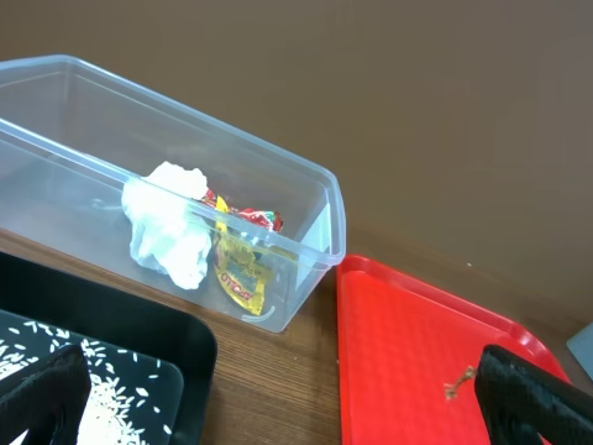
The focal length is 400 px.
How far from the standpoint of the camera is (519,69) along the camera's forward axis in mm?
539

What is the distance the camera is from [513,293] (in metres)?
0.649

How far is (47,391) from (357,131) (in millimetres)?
553

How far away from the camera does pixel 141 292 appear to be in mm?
319

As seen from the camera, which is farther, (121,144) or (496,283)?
(496,283)

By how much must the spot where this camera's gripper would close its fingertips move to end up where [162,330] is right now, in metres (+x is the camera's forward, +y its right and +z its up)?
(0.170, -0.086, -0.038)

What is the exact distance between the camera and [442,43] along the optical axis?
52.9 centimetres

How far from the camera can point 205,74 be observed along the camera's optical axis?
0.561 meters

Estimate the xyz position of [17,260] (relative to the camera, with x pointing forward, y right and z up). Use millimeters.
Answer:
(242, -173, -23)

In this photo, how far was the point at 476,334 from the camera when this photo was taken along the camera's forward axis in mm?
488

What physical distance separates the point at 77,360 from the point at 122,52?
56.9 cm

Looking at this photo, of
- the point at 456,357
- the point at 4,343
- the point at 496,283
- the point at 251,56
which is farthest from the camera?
the point at 496,283

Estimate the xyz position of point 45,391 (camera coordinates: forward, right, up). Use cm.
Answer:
(7.7, -5.0, -3.3)

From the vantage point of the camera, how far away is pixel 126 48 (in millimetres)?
549

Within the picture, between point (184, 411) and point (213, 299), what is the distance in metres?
0.102

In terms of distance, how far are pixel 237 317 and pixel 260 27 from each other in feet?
1.272

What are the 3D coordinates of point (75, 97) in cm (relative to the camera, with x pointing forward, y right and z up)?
(41.5, -23.4, 13.3)

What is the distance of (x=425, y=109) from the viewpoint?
568 millimetres

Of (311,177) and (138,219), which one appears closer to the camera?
(138,219)

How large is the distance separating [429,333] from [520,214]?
0.308 meters

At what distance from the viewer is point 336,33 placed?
529 mm

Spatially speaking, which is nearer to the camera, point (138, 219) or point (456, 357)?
point (138, 219)

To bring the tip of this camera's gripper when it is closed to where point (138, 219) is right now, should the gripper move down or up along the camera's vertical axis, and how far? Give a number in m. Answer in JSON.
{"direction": "up", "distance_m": 0.036}

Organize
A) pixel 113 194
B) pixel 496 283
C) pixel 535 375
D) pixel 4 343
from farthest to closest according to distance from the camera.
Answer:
pixel 496 283, pixel 113 194, pixel 4 343, pixel 535 375

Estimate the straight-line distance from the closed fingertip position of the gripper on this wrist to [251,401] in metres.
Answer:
0.211

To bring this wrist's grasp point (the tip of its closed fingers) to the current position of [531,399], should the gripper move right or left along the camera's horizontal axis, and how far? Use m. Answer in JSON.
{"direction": "right", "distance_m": 0.048}

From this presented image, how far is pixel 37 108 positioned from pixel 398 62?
0.433 meters
